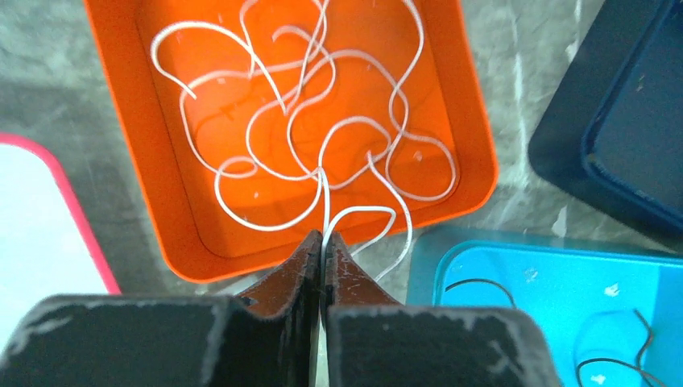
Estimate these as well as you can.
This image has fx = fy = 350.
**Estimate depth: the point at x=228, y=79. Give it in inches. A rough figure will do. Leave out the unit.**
9

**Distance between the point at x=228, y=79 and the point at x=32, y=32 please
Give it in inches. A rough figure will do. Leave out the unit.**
5

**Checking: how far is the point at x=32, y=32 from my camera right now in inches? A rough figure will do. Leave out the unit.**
9

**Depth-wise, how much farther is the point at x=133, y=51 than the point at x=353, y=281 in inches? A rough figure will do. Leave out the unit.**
5

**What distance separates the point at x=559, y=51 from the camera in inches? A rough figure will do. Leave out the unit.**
9

